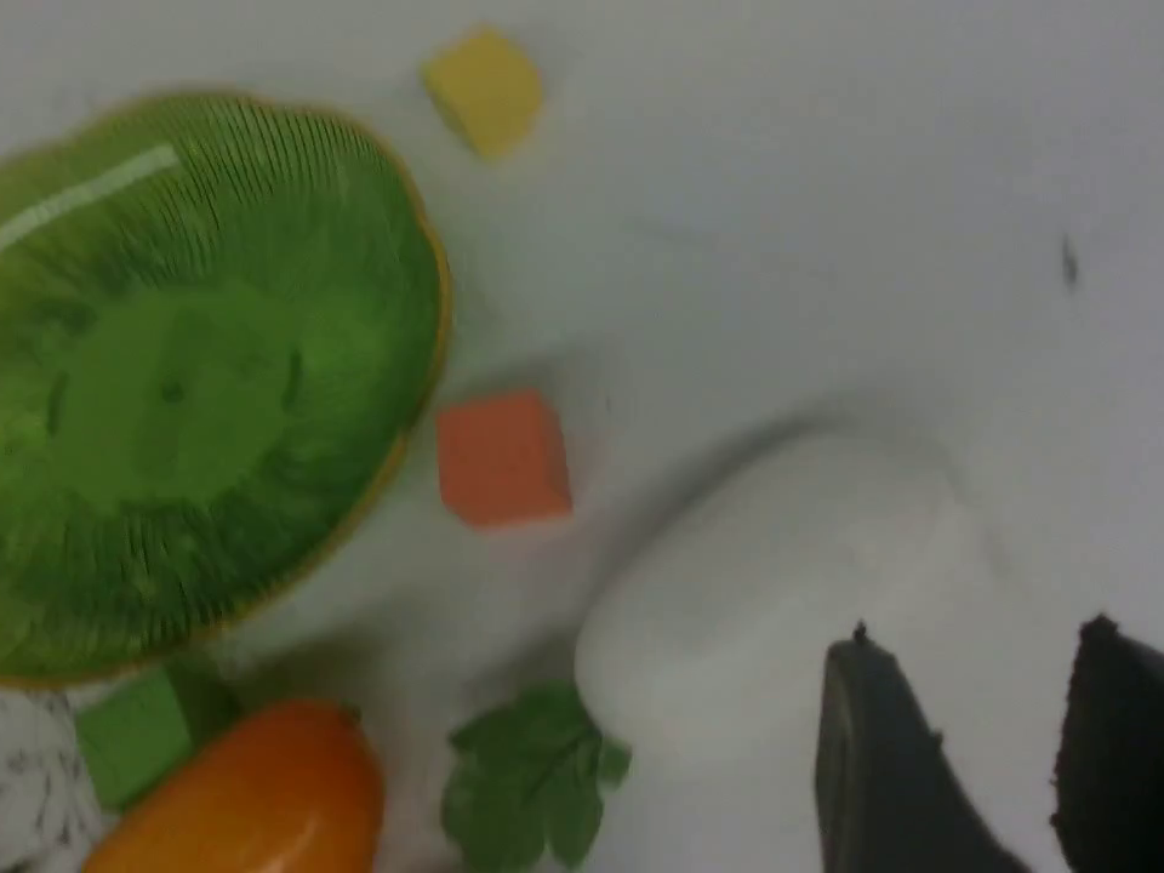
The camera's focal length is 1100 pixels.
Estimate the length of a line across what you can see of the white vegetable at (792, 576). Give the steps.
Physical size ~ 13.1 cm
Edges: (625, 740), (921, 451)
Size in pixels = sqrt((921 - 625)**2 + (740 - 451)**2) = 414 px
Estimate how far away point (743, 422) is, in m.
0.375
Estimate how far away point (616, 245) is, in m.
0.422
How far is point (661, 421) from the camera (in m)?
0.384
